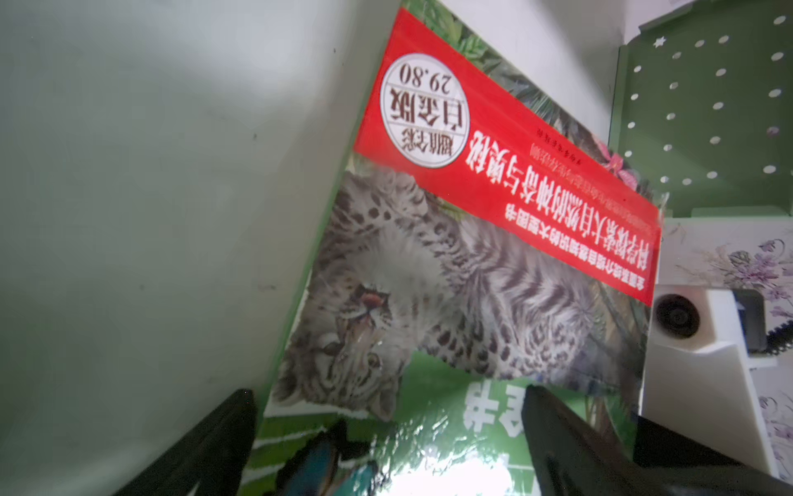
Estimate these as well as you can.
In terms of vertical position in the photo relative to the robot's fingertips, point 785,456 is further down.
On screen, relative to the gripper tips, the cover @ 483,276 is higher.
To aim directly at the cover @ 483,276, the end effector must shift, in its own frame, up.
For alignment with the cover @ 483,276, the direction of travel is right.
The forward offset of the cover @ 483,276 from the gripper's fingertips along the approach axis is 1.2 in.
